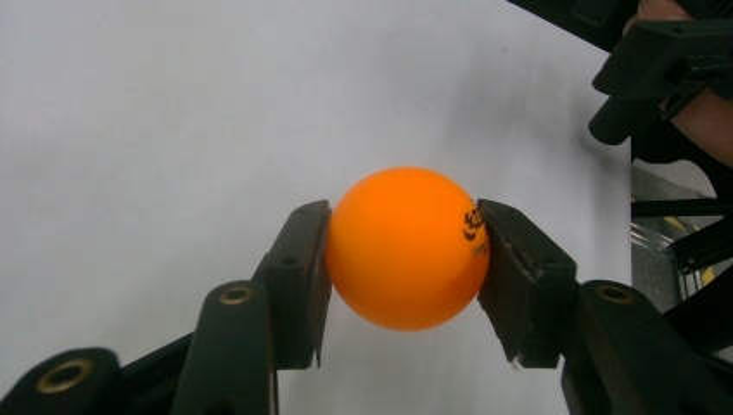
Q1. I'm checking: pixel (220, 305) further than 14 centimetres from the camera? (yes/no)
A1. No.

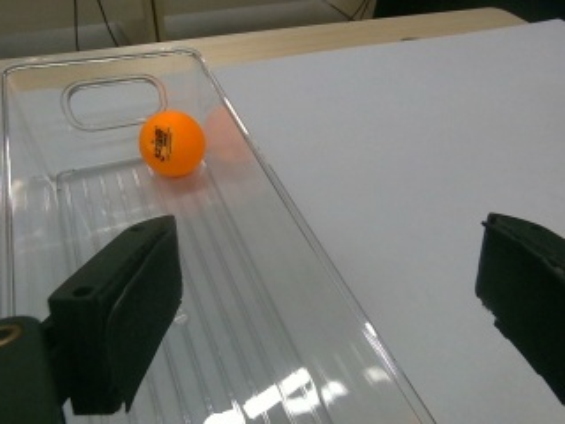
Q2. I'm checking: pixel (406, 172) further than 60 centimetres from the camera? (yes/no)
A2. No.

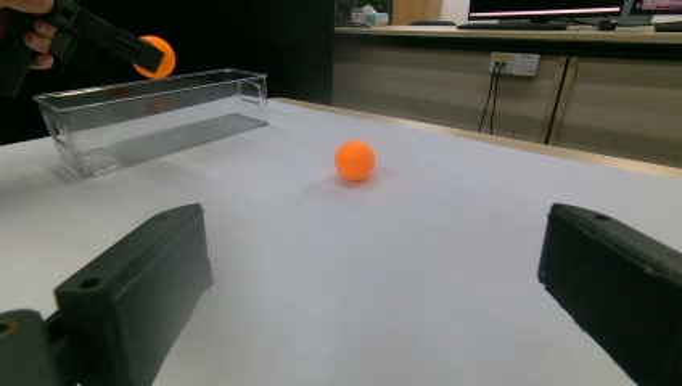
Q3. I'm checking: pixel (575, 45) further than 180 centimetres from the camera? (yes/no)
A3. No.

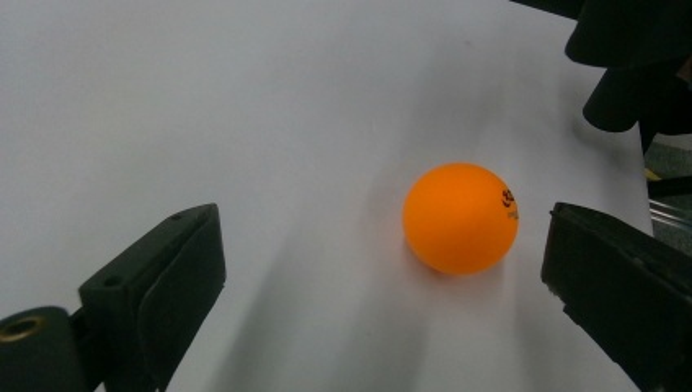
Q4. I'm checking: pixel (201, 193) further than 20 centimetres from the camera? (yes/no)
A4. No.

